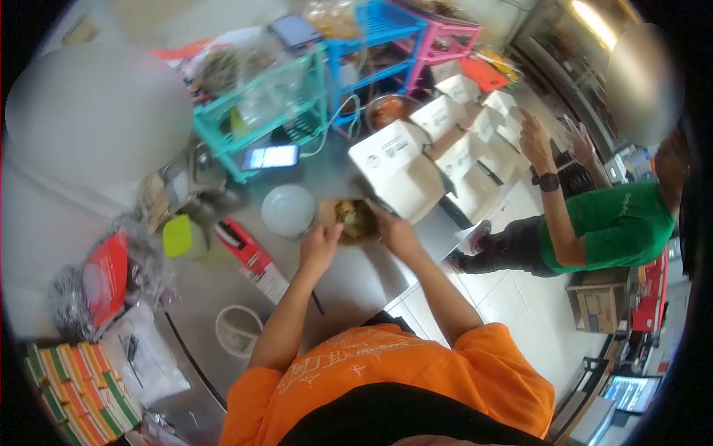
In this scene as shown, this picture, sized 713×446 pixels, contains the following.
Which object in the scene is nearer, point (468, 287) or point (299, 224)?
point (299, 224)

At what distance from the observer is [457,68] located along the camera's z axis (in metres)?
0.654

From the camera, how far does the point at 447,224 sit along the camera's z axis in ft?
2.052

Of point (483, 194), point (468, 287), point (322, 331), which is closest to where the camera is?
point (322, 331)

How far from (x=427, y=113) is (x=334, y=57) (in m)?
0.313

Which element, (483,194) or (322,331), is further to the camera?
(483,194)

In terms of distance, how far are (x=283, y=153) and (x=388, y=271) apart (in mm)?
420

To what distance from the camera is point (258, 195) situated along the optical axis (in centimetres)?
67.3

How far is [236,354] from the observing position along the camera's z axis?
16.96 inches

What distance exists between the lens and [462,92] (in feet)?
2.129

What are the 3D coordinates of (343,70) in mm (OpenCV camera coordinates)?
(-10, -339, 422)

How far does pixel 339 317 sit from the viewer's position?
55.6cm

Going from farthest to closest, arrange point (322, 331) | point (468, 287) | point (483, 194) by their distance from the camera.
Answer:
point (468, 287) > point (483, 194) > point (322, 331)

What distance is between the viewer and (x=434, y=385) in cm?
18.6

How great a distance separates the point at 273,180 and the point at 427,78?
2.154ft

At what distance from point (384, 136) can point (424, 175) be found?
0.177 m

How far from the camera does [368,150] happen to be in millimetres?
562

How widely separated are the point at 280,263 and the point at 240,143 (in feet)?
1.193

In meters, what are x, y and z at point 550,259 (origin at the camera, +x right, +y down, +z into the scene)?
(0.701, 0.119, 0.553)

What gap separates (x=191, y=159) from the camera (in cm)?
52.0

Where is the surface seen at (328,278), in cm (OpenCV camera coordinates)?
(-4.9, 13.5, 56.9)

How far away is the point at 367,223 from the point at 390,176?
0.140m
